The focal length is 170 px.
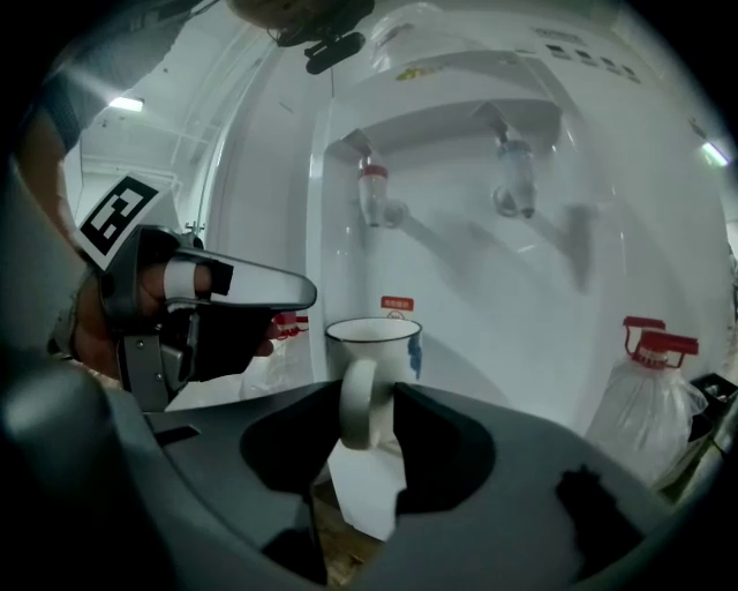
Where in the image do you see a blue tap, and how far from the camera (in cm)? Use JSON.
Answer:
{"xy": [513, 179], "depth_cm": 7.8}

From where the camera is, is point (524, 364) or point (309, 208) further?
point (309, 208)

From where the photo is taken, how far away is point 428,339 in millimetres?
156

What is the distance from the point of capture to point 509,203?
111 millimetres

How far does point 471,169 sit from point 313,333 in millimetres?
223

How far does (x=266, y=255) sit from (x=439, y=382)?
627mm

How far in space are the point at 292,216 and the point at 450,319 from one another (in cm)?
66.1

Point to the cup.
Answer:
(375,343)

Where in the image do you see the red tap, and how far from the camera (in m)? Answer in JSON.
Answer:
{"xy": [371, 191], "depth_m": 0.117}

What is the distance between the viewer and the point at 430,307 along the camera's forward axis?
15.4 cm

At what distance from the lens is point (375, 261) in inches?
6.97

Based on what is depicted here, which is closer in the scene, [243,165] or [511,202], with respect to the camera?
[511,202]

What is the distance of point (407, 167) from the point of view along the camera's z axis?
151 millimetres

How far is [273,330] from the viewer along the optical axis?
5.37 inches

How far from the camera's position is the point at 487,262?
128 mm

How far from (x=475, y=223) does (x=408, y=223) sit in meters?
0.060

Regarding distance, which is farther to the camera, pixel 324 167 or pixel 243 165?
pixel 243 165

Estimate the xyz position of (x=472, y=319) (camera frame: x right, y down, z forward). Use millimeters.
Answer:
(88, 20, 136)

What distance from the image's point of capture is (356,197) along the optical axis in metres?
0.182

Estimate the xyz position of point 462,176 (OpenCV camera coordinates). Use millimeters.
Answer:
(84, -107, 128)
